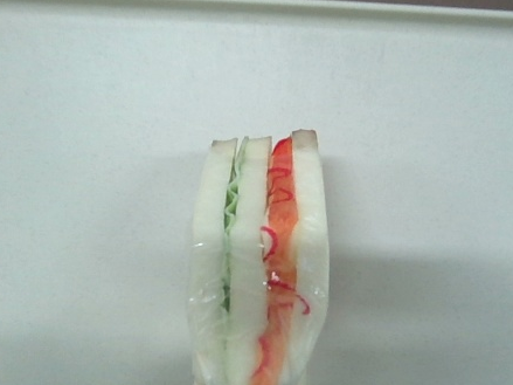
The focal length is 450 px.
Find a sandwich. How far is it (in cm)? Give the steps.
Pixel: (260, 298)
Edges: (188, 312), (326, 312)
Span in pixels = 326 − 188 = 138 px
Actual span ≈ 4.0 cm
Depth = focal length × actual span ÷ span in pixels = 450 × 4.0 ÷ 138 = 13.0 cm
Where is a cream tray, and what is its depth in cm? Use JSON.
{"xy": [494, 215], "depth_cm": 25.1}
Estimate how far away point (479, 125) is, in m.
0.243
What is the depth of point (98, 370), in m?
0.260
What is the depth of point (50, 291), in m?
0.251
